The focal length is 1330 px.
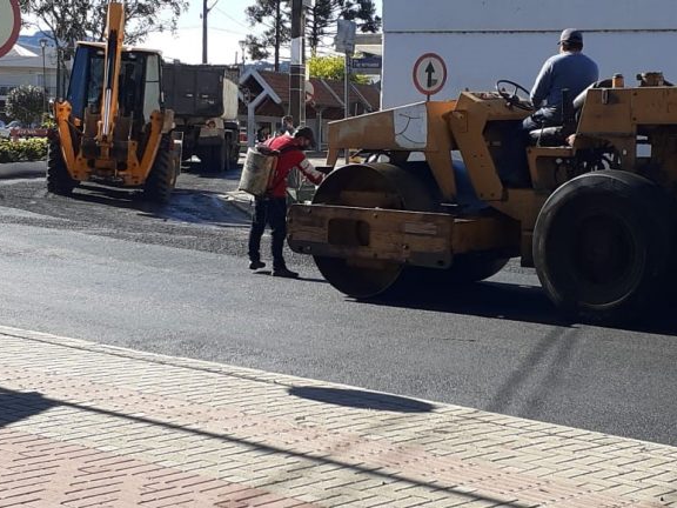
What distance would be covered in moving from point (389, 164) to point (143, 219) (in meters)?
8.18

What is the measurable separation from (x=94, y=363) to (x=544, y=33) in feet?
71.7

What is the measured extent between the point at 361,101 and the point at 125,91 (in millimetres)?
34315

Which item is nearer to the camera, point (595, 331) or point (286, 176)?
point (595, 331)

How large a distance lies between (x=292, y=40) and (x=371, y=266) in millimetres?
9287

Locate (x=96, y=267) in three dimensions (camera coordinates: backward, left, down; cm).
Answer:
(-1419, 256, 14)

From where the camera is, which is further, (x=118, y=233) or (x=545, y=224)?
(x=118, y=233)

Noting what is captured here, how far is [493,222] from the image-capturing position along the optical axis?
1197 centimetres

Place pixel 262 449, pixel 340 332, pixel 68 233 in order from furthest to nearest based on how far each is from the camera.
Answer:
pixel 68 233 → pixel 340 332 → pixel 262 449

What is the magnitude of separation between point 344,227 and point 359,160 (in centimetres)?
81

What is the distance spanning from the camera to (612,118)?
1084 cm

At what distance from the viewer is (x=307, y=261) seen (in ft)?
49.8

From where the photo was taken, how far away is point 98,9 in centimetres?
5034

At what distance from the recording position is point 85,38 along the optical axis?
50411 millimetres

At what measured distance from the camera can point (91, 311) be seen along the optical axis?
37.5ft

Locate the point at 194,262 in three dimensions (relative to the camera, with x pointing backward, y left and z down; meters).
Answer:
(-14.71, 1.59, 0.10)

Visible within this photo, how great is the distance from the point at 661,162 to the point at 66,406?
5.70 meters

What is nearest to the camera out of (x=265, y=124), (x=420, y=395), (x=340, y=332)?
(x=420, y=395)

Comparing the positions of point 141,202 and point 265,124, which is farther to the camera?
point 265,124

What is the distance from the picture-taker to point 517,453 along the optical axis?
663 cm

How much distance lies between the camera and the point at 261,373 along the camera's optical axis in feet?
28.4

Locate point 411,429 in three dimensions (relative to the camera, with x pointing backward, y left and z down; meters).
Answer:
(-7.09, -0.39, 0.94)

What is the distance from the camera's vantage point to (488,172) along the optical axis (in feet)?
38.9
